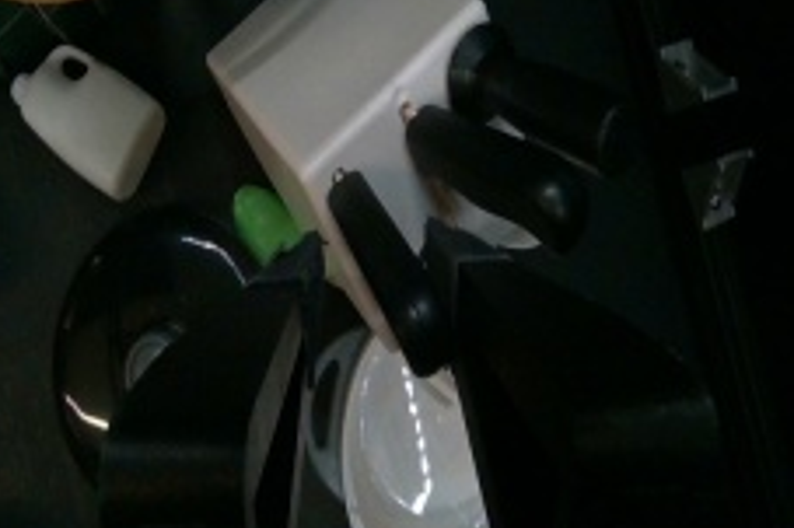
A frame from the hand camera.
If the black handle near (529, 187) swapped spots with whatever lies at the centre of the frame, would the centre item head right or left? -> right
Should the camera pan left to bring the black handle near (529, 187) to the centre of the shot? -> no
